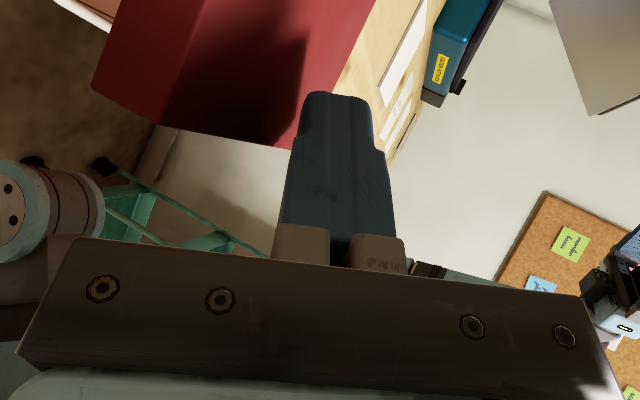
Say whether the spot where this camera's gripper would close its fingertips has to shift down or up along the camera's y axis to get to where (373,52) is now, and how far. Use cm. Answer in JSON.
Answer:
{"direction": "up", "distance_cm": 9.3}

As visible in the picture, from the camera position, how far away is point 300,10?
115 millimetres

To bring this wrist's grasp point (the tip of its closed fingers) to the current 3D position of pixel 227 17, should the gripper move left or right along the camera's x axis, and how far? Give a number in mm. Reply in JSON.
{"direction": "left", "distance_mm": 23}

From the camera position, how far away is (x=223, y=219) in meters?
1.315

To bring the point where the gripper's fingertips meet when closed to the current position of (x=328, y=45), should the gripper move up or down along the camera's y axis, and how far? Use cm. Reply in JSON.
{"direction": "up", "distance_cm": 3.9}

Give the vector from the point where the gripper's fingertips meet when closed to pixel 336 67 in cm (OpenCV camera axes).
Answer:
(0.5, -3.8, 4.1)

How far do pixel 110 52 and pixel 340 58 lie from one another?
4.16 inches

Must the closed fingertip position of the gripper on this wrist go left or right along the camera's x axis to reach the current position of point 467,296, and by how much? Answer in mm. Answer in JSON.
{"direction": "right", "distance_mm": 25}

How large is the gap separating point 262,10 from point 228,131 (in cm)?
3.3

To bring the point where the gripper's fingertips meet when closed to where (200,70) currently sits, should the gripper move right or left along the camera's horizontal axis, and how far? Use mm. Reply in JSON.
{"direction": "left", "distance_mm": 29}

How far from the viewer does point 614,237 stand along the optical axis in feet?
3.483

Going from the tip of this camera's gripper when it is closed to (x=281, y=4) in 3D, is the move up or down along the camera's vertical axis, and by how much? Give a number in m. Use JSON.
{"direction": "up", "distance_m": 0.032}

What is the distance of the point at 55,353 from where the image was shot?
0.053 metres

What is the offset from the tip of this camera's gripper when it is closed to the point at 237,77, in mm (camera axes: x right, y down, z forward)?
(-24, -12, -28)

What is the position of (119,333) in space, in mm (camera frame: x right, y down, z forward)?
(-29, 19, 56)

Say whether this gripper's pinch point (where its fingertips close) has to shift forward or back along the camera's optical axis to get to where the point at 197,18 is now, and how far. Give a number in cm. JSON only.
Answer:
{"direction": "back", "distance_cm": 5.1}

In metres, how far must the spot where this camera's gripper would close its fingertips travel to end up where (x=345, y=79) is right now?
0.150

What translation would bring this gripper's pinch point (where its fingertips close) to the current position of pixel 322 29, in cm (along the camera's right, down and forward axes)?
(-0.1, -4.0, 0.7)

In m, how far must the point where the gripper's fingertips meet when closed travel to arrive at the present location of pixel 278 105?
0.021
